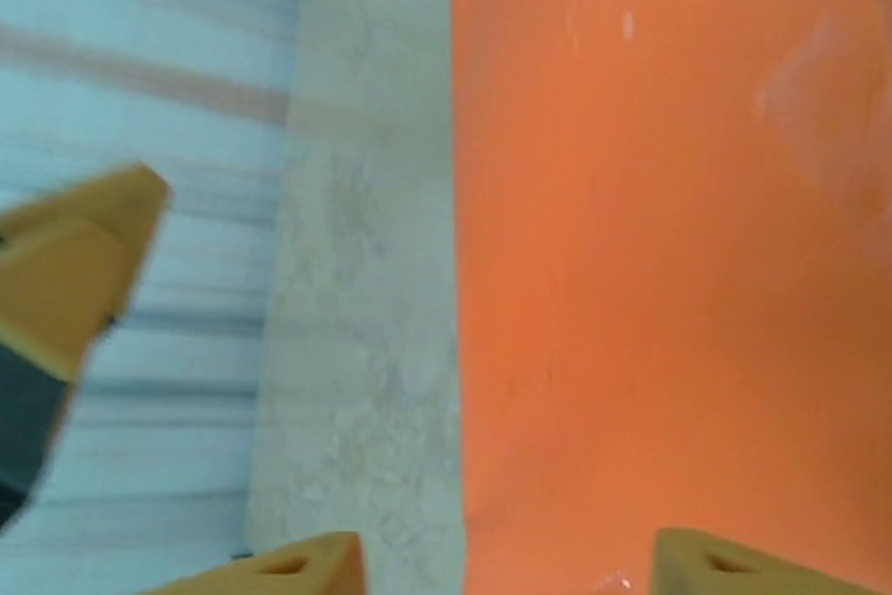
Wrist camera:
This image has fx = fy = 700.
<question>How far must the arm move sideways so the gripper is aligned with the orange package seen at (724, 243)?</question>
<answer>0.039 meters right</answer>
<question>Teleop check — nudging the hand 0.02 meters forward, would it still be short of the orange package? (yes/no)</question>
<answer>yes</answer>
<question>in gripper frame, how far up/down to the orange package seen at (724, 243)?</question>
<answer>0.026 meters up</answer>
